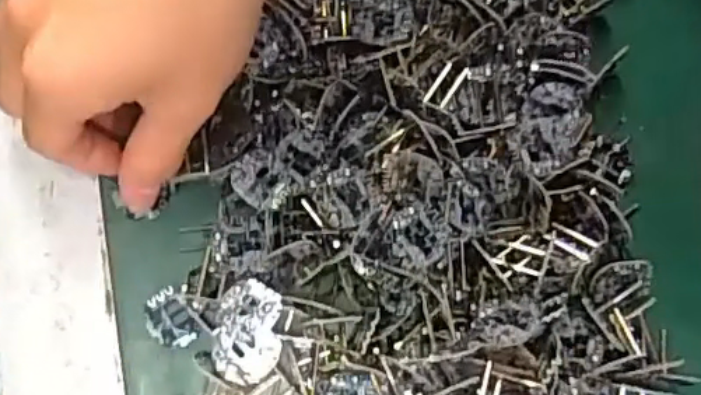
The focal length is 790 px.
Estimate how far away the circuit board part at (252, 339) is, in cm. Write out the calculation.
Opposite edges: (249, 278), (245, 387)
Physical size ≈ 4.0 cm
Apparent size = √((249 − 245)² + (387 − 278)²) = 109 px
Distance = focal length × physical size / apparent size = 790 × 4.0 / 109 = 29.0 cm
